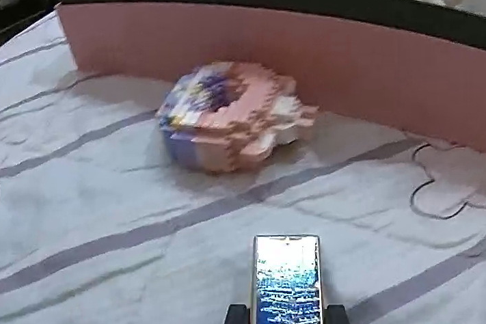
Query: If the model at (234, 124) marks the destination, how far should the storage box at (359, 66) travel left/right, up/down and forward/back as the camera sees it?
A: left by 4.8 cm; up by 2.7 cm; back by 1.1 cm B: left by 4.8 cm; down by 2.7 cm; back by 1.1 cm C: right by 4.8 cm; up by 2.7 cm; back by 1.1 cm D: right by 4.8 cm; down by 2.7 cm; back by 1.1 cm
Result: B
Query: I'm curious, is the model wider than 10 cm?
A: Yes B: No
Result: B
